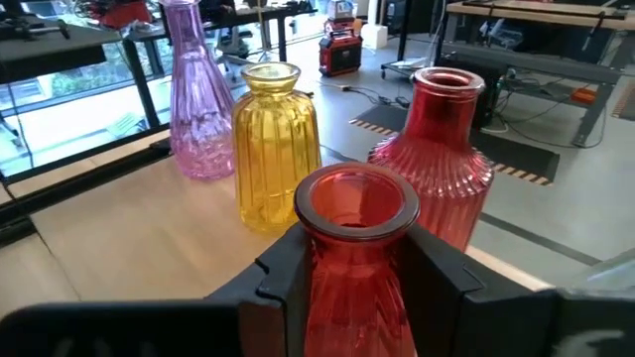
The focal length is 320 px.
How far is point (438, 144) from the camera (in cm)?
13.5
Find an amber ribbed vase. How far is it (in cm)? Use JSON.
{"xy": [273, 149], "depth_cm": 19.5}
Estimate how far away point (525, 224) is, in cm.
172.8
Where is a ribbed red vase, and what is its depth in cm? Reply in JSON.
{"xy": [443, 149], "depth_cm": 13.5}
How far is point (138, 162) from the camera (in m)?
0.567
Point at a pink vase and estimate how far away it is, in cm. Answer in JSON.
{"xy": [193, 99], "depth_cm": 26.0}
